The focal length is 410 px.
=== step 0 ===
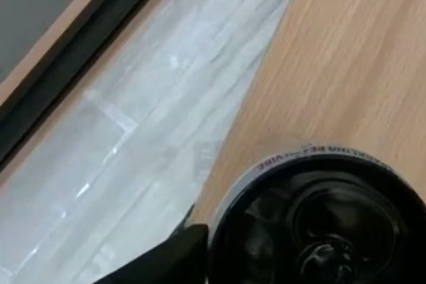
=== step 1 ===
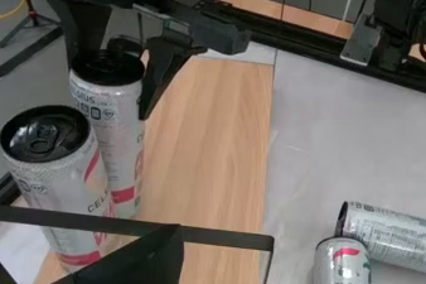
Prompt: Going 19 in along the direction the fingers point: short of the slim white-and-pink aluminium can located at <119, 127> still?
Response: Nope

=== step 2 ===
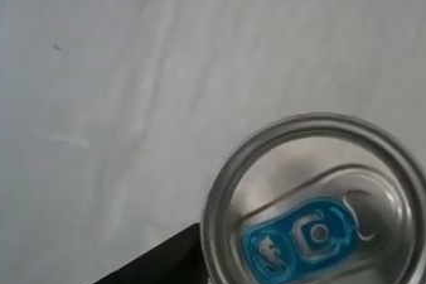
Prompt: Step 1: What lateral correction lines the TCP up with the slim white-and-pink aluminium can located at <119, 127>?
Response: 5.3 in to the left

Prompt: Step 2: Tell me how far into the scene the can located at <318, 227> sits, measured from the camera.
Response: 3.5 in

